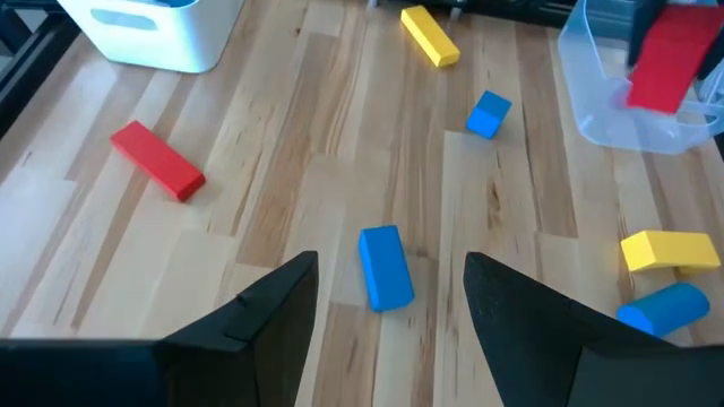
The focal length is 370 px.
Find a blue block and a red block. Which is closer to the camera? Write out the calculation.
Blue block: at (390, 293), depth ≈ 27.2 cm
Red block: at (147, 150), depth ≈ 32.5 cm
Depths: 27.2 < 32.5
Closer: blue block
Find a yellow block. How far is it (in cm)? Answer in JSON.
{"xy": [431, 37], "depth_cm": 42.9}
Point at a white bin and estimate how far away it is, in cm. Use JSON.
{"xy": [160, 35], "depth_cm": 34.2}
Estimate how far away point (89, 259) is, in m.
0.291
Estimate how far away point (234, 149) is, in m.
0.350
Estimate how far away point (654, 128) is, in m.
0.363
